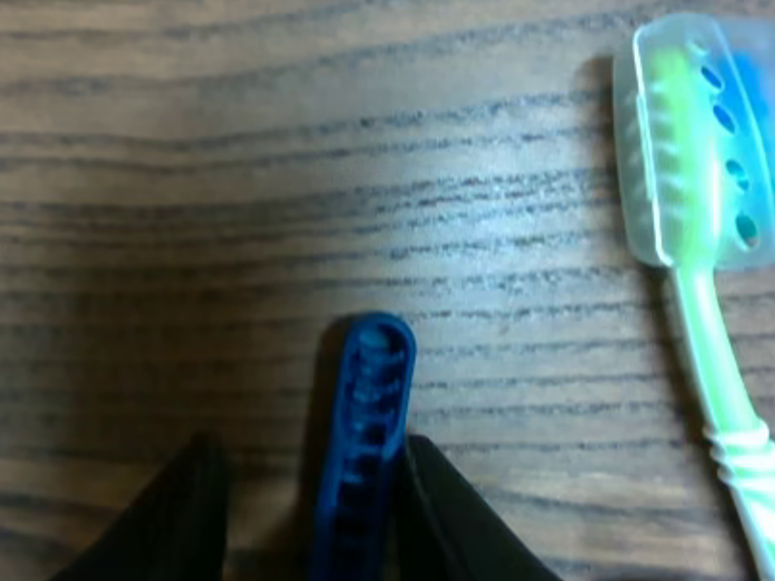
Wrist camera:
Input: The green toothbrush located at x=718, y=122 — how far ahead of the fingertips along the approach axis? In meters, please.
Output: Approximately 0.010 m.
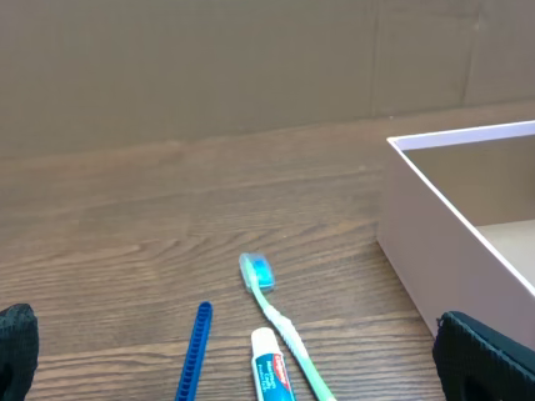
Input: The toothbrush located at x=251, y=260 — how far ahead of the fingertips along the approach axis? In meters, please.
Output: Approximately 0.208 m.
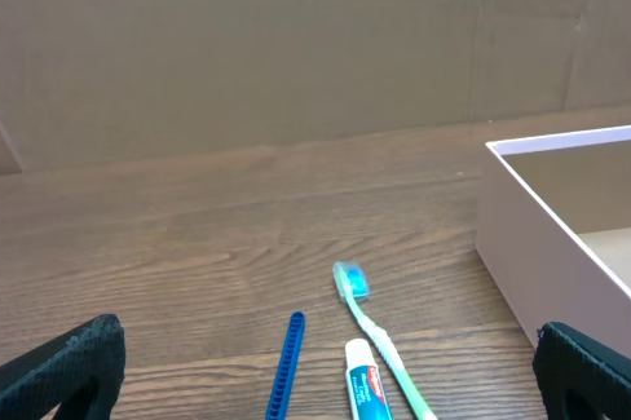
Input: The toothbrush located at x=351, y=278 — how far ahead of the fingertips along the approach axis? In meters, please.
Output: Approximately 0.199 m.
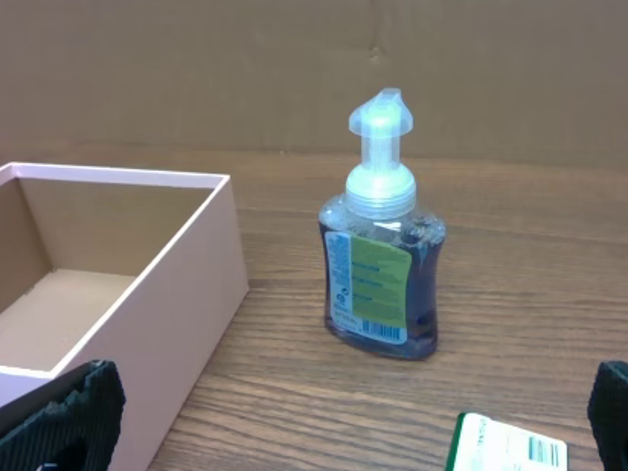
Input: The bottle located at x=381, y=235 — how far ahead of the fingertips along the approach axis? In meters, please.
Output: Approximately 0.188 m.
